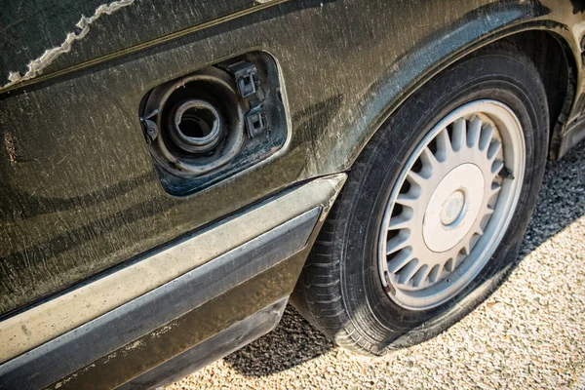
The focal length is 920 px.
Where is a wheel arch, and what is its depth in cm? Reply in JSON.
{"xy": [524, 38], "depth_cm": 156.4}
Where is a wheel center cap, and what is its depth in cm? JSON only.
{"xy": [453, 208], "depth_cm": 158.3}
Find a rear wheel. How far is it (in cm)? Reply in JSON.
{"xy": [431, 207], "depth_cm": 153.6}
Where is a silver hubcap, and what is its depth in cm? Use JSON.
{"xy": [450, 204], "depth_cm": 157.2}
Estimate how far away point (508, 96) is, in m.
1.548
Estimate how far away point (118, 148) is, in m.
1.150
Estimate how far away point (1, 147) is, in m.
1.086
